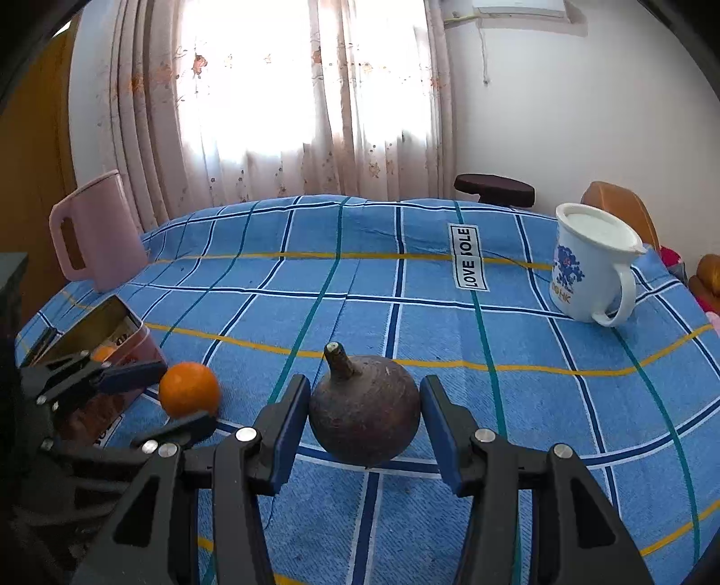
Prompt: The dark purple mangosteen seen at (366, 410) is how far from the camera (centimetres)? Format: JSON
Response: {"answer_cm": 9.4}

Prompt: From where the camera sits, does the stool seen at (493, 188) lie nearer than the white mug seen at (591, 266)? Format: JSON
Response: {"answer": false}

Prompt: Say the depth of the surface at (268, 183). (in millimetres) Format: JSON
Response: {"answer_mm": 1142}

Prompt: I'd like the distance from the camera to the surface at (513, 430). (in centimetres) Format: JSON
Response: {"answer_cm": 13.9}

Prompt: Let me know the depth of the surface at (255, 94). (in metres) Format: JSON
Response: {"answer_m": 0.874}

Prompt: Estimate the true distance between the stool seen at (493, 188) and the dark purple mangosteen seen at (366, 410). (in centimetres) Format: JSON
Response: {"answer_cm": 190.5}

